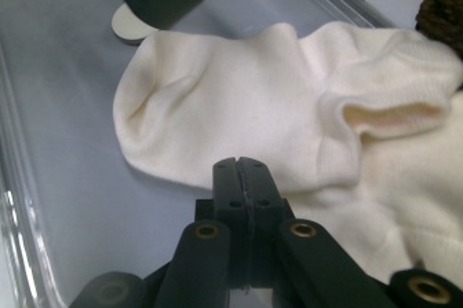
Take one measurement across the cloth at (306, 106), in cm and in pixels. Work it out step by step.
Actual size ≈ 11.1 cm
Edge pixels: (115, 112), (448, 103)
Size in pixels = sqrt((448 - 115)^2 + (112 - 103)^2) = 333 px
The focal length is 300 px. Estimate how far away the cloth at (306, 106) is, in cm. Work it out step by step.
Distance from the camera = focal length * actual size / size in pixels = 300 * 11.1 / 333 = 10.0 cm
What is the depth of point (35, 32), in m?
0.192
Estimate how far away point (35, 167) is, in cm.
14.8
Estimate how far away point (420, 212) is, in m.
0.083
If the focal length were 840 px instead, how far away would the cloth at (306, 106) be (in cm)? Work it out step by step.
Distance from the camera = focal length * actual size / size in pixels = 840 * 11.1 / 333 = 28.0 cm
